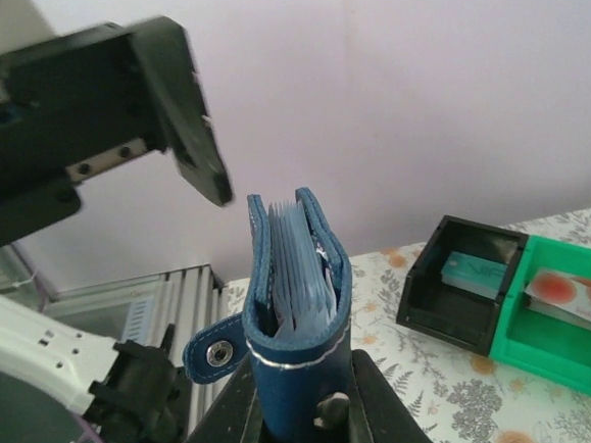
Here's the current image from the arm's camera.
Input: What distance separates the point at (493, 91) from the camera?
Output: 0.634 meters.
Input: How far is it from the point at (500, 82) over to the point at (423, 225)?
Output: 0.262 meters.
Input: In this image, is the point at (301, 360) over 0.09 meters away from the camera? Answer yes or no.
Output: No.
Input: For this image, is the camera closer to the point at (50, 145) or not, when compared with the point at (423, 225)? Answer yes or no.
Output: Yes.
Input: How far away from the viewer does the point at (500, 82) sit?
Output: 0.627 meters.
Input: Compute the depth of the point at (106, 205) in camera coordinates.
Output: 0.686 meters.
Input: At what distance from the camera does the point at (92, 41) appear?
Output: 0.171 meters.
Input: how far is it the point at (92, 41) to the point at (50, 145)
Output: 0.048 meters.
